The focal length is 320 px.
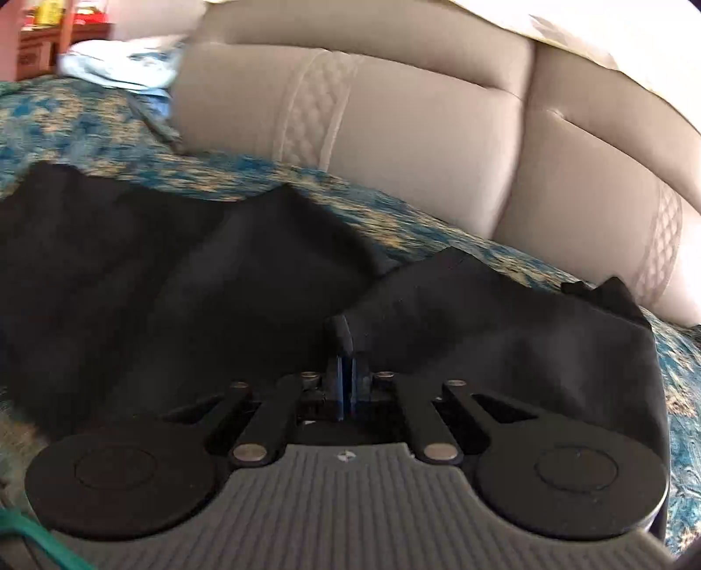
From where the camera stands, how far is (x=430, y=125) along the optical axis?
0.453 m

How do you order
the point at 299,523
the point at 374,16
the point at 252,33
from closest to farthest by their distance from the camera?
the point at 299,523, the point at 374,16, the point at 252,33

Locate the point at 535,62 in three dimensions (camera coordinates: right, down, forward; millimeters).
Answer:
(348, -403, 430)

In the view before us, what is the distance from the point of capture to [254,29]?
1.591ft

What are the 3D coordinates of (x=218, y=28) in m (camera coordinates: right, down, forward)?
(-0.271, -0.529, 0.496)

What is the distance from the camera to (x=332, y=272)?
226 millimetres

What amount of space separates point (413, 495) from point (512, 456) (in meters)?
0.022

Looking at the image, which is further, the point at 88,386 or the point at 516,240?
the point at 516,240

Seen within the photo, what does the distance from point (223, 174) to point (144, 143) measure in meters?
0.230

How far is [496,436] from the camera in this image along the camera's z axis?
0.059 m

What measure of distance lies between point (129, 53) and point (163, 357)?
81.2cm

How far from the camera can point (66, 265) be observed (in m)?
0.180

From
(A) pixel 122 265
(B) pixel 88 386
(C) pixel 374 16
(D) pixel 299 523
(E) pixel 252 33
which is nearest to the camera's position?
(D) pixel 299 523

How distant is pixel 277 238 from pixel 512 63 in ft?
1.741

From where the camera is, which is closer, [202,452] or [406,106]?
[202,452]

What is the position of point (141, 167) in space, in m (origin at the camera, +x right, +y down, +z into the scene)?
(-0.315, -0.172, 0.407)

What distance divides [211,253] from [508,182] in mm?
463

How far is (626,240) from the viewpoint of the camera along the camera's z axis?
41.5cm

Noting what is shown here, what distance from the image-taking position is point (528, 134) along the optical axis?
452 millimetres

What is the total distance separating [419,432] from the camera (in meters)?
0.064

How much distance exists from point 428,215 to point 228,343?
401 mm

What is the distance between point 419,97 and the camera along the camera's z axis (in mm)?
447

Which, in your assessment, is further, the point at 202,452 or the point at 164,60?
the point at 164,60
